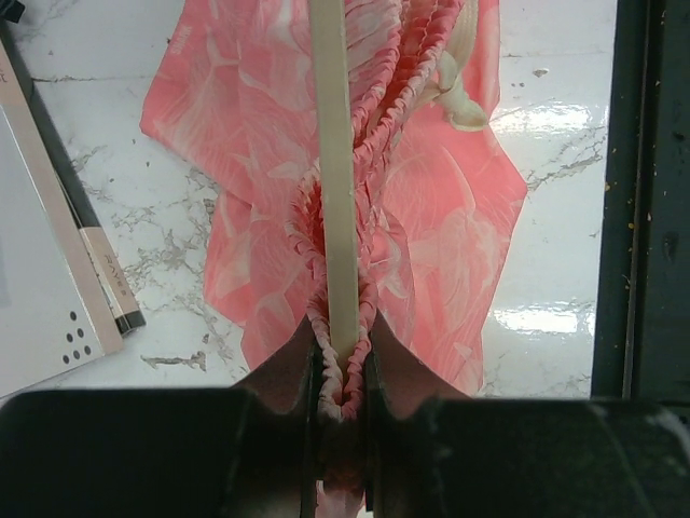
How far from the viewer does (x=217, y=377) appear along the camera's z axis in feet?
1.18

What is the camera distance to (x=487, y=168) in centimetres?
29.7

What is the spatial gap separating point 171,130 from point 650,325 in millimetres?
384

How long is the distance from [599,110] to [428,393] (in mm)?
299

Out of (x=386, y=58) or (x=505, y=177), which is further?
(x=505, y=177)

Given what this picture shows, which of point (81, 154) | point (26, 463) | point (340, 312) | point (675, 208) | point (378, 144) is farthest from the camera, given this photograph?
point (81, 154)

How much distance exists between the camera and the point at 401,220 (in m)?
0.30

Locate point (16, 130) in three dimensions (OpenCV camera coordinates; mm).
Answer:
(-267, -104, 333)

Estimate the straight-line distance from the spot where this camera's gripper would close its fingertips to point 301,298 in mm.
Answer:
45

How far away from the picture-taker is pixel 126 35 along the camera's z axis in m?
0.35

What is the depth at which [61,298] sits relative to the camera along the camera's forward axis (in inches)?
13.36

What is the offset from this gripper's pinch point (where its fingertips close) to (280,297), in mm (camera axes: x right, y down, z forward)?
(-31, -2, 47)

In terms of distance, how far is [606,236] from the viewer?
0.981 feet

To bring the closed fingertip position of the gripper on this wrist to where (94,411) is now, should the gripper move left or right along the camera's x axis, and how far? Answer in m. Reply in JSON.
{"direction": "left", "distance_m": 0.019}

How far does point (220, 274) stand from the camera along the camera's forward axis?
340mm

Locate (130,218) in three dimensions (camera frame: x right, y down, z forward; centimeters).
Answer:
(-18.9, -3.6, 36.1)

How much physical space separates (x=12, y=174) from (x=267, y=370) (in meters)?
0.37

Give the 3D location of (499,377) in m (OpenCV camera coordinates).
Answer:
(0.112, 0.088, 0.318)

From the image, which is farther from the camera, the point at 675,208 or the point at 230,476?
the point at 675,208

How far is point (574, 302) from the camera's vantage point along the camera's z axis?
305mm

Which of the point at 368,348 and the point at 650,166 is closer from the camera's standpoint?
the point at 368,348

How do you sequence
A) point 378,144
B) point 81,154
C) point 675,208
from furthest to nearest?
point 81,154, point 675,208, point 378,144

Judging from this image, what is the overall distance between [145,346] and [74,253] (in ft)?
0.32

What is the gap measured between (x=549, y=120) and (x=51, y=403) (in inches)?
13.00

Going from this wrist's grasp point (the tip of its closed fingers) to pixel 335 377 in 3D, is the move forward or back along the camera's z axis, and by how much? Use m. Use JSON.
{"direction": "back", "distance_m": 0.056}

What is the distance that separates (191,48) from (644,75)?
334 mm

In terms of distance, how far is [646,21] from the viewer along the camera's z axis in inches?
11.20
